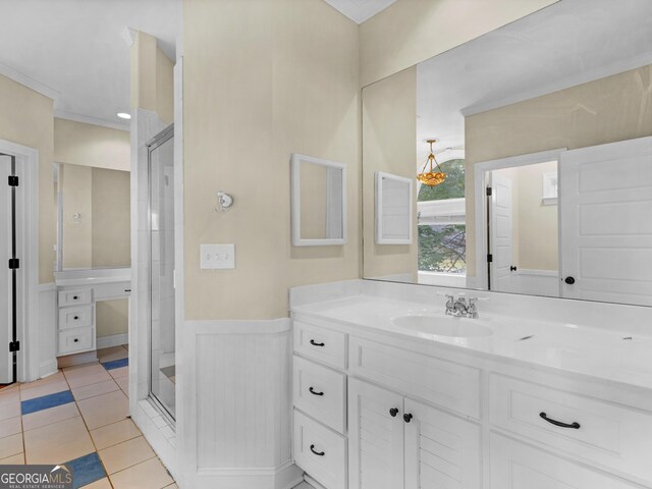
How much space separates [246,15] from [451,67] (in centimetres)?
106

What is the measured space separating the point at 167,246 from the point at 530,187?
6.51 ft

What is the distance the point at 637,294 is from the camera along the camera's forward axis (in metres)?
1.22

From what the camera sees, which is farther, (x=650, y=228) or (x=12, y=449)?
(x=12, y=449)

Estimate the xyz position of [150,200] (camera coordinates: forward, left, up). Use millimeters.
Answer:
(2312, 1195, 301)

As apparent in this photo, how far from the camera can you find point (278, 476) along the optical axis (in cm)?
166

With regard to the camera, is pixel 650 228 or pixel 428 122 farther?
pixel 428 122

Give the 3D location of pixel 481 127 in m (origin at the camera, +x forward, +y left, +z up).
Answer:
(1.64, -0.75, 0.56)

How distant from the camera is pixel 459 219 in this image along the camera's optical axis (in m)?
1.75

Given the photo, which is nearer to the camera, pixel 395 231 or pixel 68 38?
pixel 395 231

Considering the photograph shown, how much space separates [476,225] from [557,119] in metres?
0.54

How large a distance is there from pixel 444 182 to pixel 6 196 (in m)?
3.59

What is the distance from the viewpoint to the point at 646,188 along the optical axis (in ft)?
3.93

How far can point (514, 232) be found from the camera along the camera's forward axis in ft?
5.04

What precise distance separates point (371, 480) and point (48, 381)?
320 cm

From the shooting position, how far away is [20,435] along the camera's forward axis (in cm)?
220

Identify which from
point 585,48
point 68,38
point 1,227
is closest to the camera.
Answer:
point 585,48

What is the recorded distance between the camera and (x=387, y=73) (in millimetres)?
1993

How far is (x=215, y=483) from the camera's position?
5.41ft

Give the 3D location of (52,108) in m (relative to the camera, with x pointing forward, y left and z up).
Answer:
(3.28, 2.64, 1.31)

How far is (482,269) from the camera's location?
5.38 feet

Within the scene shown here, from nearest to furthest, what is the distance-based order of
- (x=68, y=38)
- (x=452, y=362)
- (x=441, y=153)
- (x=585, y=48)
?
(x=452, y=362), (x=585, y=48), (x=441, y=153), (x=68, y=38)

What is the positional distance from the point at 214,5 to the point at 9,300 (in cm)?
310
